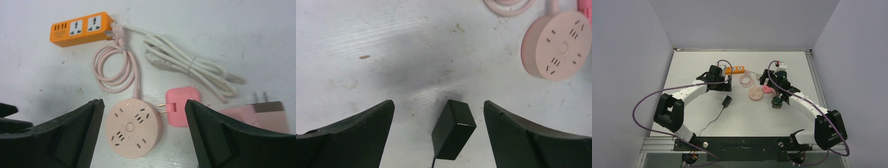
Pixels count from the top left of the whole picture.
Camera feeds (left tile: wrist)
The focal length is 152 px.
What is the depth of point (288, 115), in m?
0.219
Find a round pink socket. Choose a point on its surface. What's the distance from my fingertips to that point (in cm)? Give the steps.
Where the fingertips would meet: at (143, 102), depth: about 14.9 cm
Round pink socket: at (134, 128), depth: about 26.2 cm
Forward = object depth - fingertip depth = 26.2 - 14.9 = 11.3 cm
Right of the fingertips: about -1.8 cm
Down from the fingertips: about 5.8 cm
Distance = sqrt(forward^2 + right^2 + down^2) = sqrt(11.3^2 + (-1.8)^2 + 5.8^2) = 12.8 cm
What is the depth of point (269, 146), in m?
0.049
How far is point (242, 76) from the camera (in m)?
0.246
